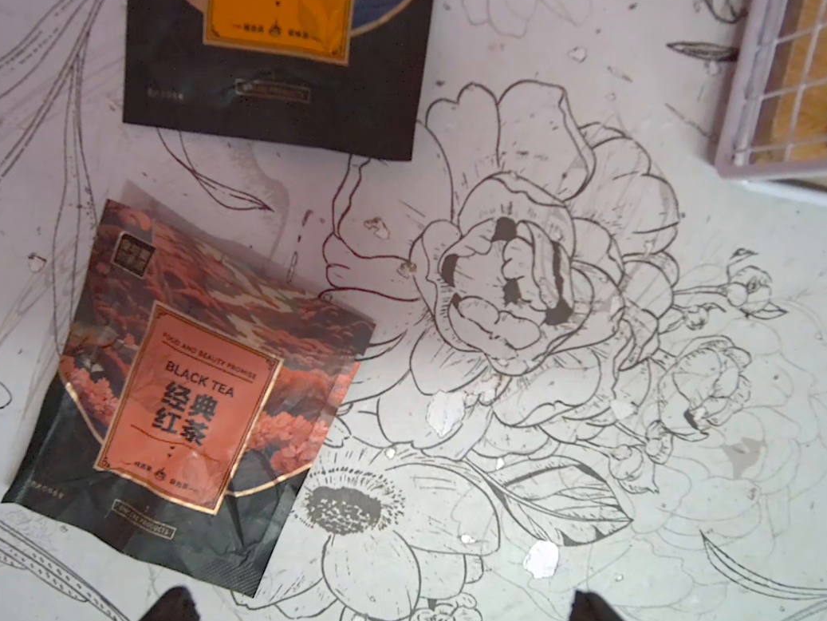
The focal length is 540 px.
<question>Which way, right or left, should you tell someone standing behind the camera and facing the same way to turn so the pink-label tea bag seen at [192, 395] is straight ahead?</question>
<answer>left</answer>
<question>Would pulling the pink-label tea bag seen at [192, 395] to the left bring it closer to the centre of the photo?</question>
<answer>no</answer>
